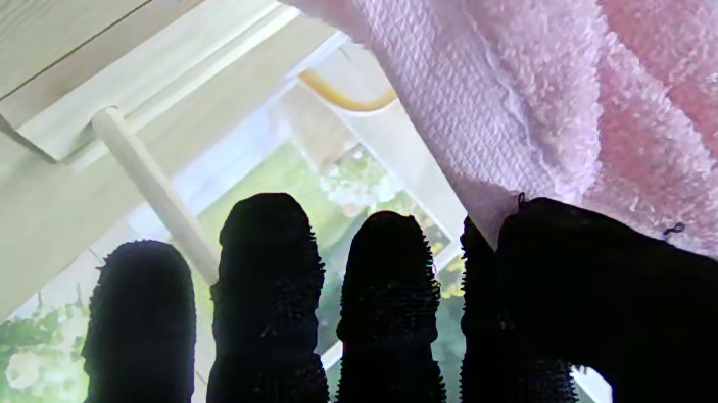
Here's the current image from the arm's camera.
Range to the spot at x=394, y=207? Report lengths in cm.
51.6cm
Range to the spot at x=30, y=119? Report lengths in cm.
27.9cm
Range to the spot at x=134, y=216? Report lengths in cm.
53.7cm
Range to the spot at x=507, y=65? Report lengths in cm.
9.3cm
